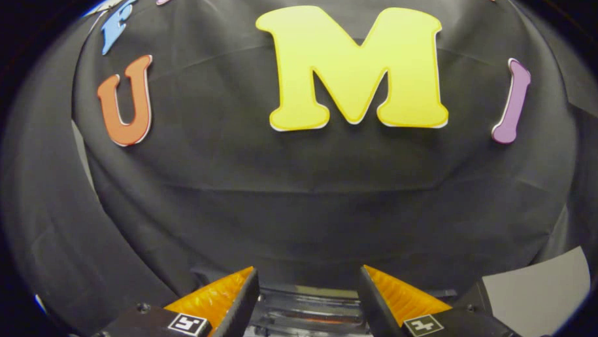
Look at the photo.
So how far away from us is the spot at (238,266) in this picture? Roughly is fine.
It's about 61cm away.
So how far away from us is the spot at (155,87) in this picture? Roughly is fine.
It's about 40cm away.
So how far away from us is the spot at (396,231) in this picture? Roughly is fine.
It's about 47cm away.
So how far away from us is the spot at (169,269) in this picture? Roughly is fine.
It's about 75cm away.
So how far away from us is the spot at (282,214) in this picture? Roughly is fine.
It's about 50cm away.
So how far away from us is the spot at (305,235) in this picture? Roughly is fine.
It's about 52cm away.
